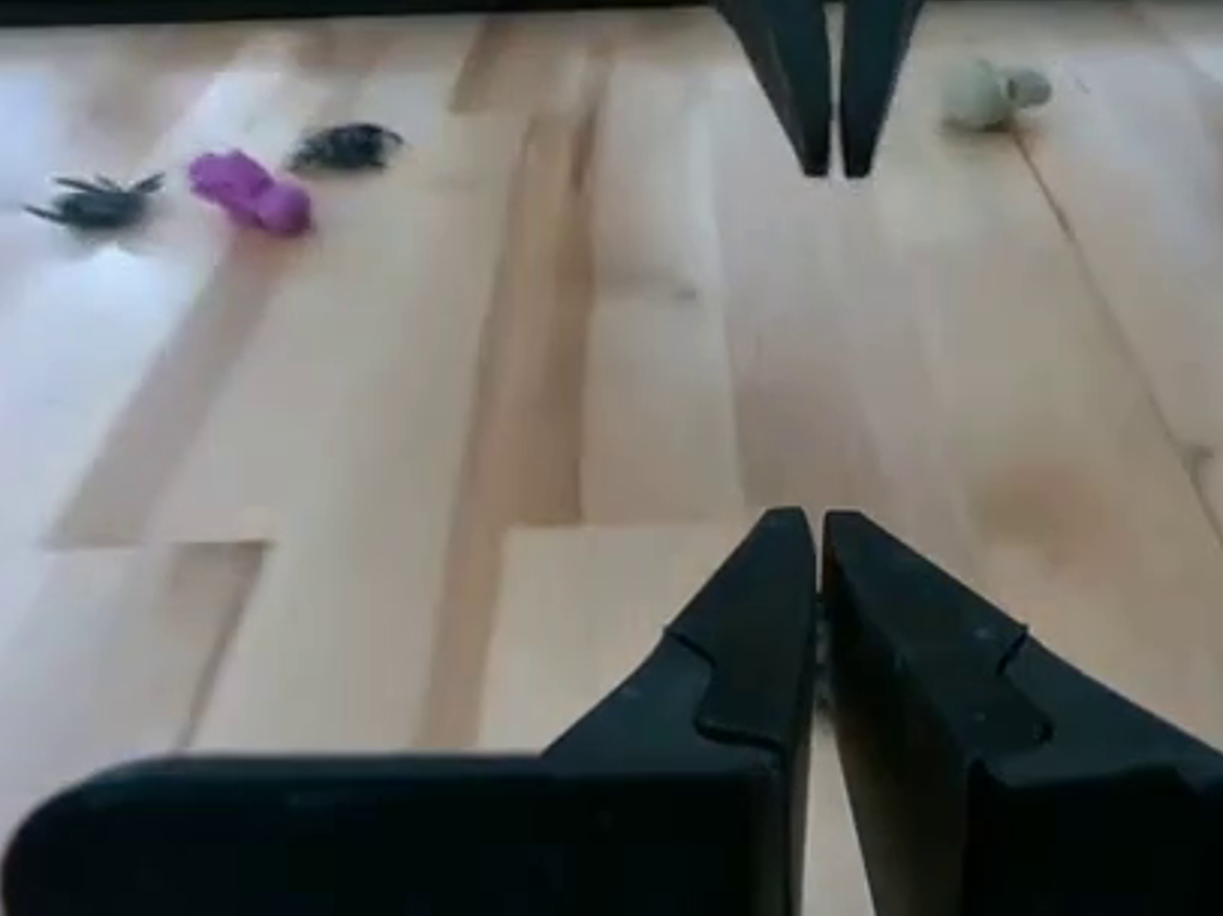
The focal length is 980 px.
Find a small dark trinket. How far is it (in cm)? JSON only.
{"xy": [341, 149], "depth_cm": 29.3}
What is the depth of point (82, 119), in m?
0.32
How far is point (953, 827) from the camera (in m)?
0.06
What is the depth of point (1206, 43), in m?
0.36
